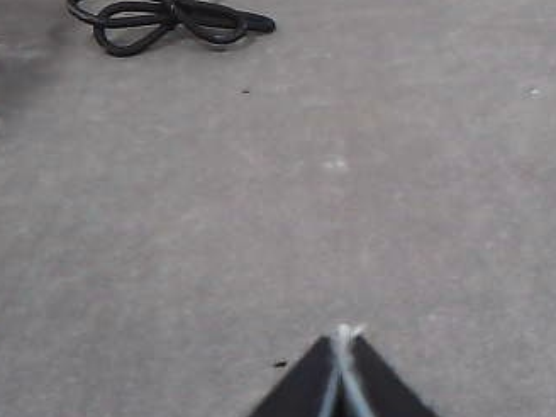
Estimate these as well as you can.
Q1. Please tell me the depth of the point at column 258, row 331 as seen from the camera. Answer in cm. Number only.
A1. 30.9

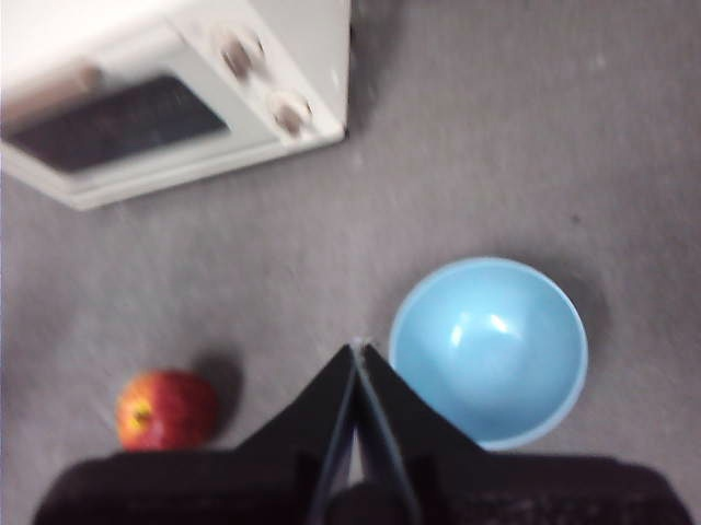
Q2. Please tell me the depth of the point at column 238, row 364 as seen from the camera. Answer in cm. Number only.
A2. 44.8

